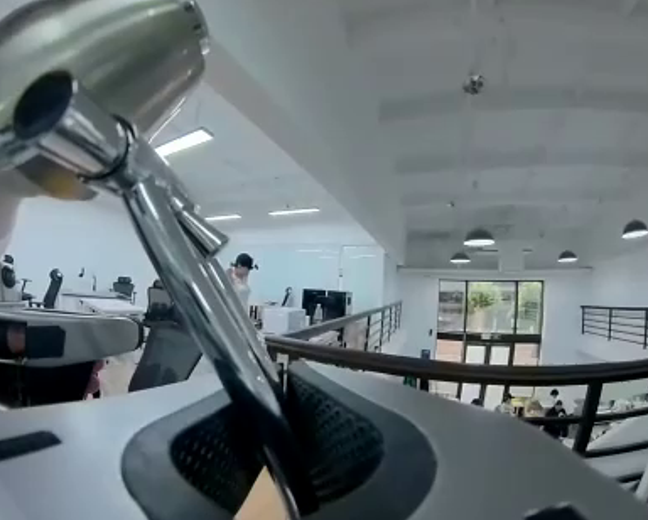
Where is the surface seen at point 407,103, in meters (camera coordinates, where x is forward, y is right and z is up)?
(3.009, 1.149, 2.043)

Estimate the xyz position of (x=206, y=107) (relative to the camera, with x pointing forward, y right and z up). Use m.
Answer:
(3.021, -1.621, 2.167)

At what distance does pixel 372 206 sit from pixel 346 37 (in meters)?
1.97

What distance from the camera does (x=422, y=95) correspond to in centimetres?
282.4

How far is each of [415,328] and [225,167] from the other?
695.9 centimetres

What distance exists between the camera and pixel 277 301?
19.399 ft

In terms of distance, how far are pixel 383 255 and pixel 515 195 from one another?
3327mm

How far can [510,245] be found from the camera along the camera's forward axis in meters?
6.31

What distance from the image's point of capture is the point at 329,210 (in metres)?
6.09

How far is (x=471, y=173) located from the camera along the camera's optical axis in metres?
4.53

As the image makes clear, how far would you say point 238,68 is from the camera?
87.1 cm

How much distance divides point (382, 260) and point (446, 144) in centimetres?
276.8

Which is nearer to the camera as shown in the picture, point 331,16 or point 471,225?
point 331,16

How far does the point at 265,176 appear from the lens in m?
5.33

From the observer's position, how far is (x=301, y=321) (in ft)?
9.10

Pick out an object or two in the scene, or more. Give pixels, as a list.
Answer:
- lamp (85, 58)

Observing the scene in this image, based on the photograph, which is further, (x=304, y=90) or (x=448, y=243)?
(x=448, y=243)

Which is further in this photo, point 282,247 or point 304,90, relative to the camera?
point 282,247
